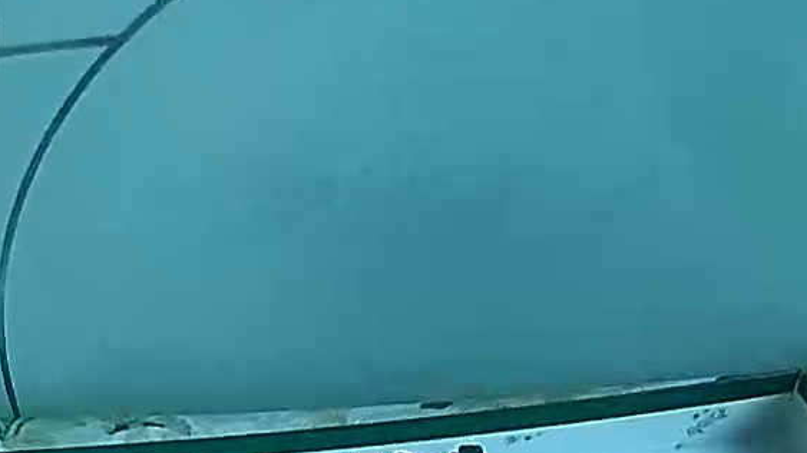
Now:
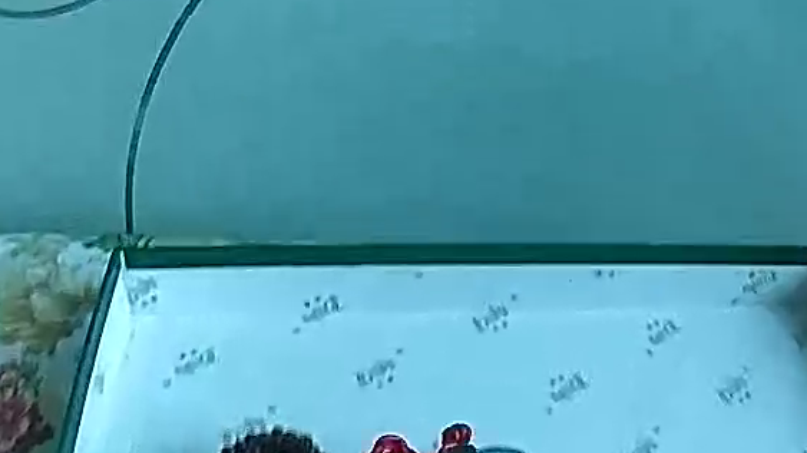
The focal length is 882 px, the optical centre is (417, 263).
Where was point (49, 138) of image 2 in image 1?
out of view
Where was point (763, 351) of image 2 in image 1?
out of view
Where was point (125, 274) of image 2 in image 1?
out of view
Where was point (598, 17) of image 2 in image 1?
[495, 133]
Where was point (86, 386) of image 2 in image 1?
out of view
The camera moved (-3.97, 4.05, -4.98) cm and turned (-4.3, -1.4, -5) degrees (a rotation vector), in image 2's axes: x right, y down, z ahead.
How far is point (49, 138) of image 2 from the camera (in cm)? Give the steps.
Same point in image 1: out of view, so can't triangulate
Estimated depth: about 42.2 cm
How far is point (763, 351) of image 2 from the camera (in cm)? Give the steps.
Same point in image 1: out of view, so can't triangulate
Estimated depth: about 37.4 cm
